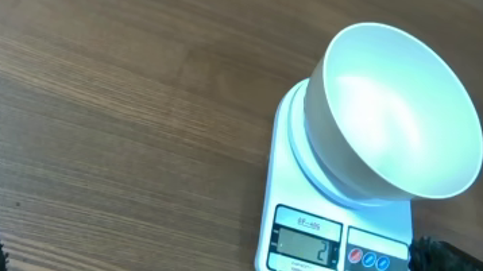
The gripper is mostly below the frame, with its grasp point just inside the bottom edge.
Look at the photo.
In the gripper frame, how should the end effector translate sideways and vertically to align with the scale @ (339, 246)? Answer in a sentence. Aligning the claw with the scale @ (339, 246) in the gripper frame takes 0.106 m right and 0.207 m down.
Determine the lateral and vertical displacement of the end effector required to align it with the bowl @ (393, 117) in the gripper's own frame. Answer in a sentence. The sideways and vertical offset from the gripper's axis to the bowl @ (393, 117) is 0.177 m right and 0.134 m down.
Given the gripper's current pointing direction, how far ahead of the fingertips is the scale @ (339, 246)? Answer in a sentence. Projected onto the approach axis, the distance from the fingertips to the scale @ (339, 246) comes to 0.218 m.
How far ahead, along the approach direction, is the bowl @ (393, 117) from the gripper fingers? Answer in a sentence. Only counting the approach direction, the bowl @ (393, 117) is forward of the fingertip plane by 0.321 m.
